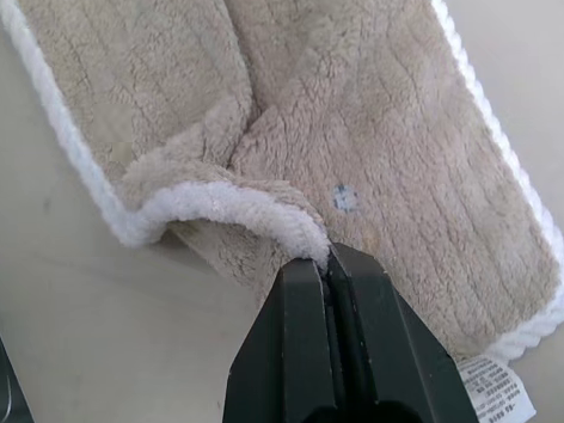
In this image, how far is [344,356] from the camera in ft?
0.21

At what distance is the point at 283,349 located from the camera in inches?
2.46

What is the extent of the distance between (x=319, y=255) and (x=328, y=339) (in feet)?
0.07

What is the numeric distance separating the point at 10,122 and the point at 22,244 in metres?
0.05

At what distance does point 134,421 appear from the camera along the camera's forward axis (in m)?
0.15

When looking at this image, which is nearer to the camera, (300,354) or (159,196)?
(300,354)

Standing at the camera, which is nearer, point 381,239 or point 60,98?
point 381,239

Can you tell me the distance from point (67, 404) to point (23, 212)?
0.07 m

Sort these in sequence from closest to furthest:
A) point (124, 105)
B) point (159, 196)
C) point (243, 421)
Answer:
point (243, 421) < point (159, 196) < point (124, 105)

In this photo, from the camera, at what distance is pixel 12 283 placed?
164mm

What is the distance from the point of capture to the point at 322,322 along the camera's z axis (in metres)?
0.07

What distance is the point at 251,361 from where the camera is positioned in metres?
0.06

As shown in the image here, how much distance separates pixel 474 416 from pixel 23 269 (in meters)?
0.16

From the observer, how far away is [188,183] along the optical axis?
3.99 inches

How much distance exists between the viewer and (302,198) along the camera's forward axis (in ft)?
0.30

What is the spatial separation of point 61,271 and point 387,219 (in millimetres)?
115

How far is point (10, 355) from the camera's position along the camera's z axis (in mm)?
157

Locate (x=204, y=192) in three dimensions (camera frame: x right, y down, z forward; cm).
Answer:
(-1.6, -0.4, 9.7)

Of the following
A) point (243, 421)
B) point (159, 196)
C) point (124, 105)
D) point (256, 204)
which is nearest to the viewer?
point (243, 421)

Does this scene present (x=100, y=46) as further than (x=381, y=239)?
Yes

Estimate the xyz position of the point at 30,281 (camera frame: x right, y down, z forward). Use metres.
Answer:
(-0.089, 0.025, 0.164)

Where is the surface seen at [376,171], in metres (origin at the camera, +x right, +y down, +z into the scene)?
(0.026, -0.011, 0.129)
